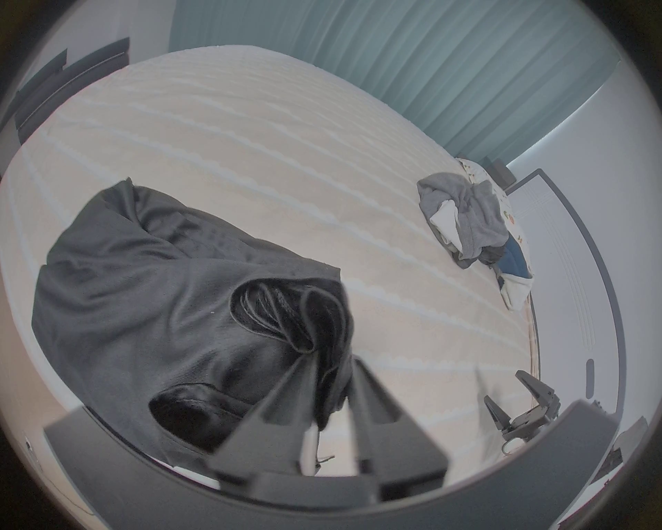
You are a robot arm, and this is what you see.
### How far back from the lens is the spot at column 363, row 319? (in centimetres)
Approximately 19.3 centimeters.

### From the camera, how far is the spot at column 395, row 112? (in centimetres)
Approximately 77.5 centimeters.

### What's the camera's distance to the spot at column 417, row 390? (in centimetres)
Approximately 18.4 centimeters.

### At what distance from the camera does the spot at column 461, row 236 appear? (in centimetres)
Approximately 29.9 centimeters.

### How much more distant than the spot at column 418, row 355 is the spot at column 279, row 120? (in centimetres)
Approximately 7.3 centimeters.

